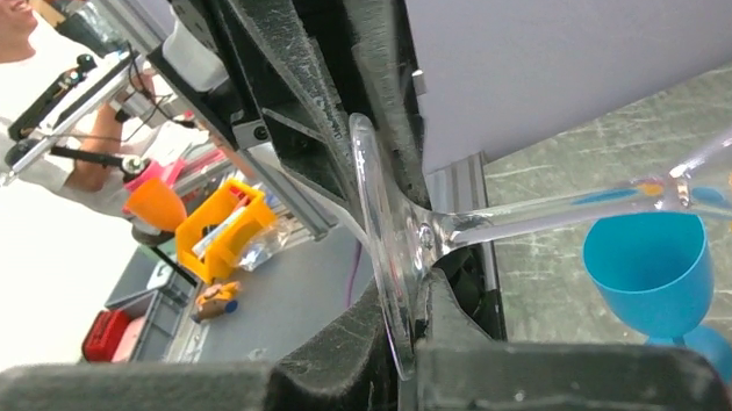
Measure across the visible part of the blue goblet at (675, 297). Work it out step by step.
Real span ≈ 6.5 cm
Opposite edges: (614, 312), (712, 289)
Span in pixels = √((712 - 614)² + (312 - 289)²) = 101 px
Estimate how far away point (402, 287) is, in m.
0.112
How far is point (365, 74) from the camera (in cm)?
14.9
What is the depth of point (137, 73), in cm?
88.6
